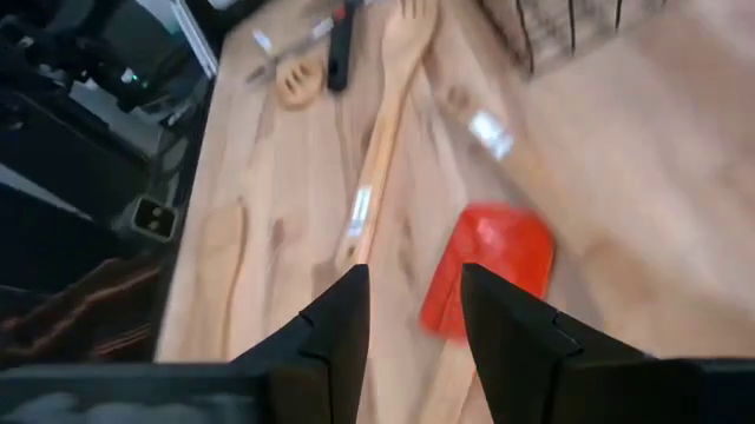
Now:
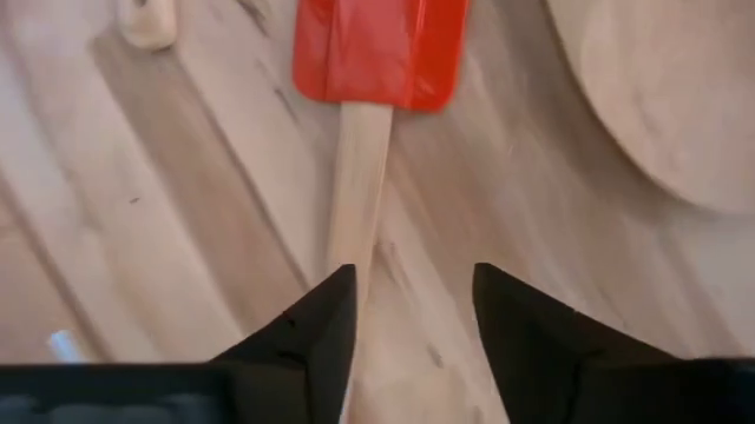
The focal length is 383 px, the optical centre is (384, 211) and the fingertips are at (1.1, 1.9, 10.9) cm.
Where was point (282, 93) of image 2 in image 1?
[410, 326]
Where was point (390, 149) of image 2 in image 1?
[472, 380]
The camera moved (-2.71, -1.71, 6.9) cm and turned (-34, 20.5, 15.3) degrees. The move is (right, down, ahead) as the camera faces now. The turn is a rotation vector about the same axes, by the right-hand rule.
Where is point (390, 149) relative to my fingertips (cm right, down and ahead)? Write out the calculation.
Match in image 1: (472, 380)
Lens distortion: small
With the camera's turn undone = (472, 380) rotated by (34, -20.5, -15.3) degrees = (338, 133)
Disparity in x = 338 - 390 = -52 px
Pixels from centre = 338 - 384 = -46 px
Depth = (focal length * move right - pixels from centre * move ahead) / disparity = (383 * (-2.71) - (-46) * 6.9) / (-52) = (-1037.93 - (-317.4)) / (-52) = -720.53 / (-52) = 13.9 cm
Right of the camera = (x - centre x) * depth / focal length = (390 - 384) * 13.9 / 383 = 0.2 cm
Down from the camera = (y - centre y) * depth / focal length = (149 - 211) * 13.9 / 383 = -2.3 cm
Offset = (right, down, depth) - fingertips = (0.2, -2.3, 13.9) - (1.1, 1.9, 10.9) = (-0.9, -4.2, 3.0) cm
Is that point where the fingertips would close? no
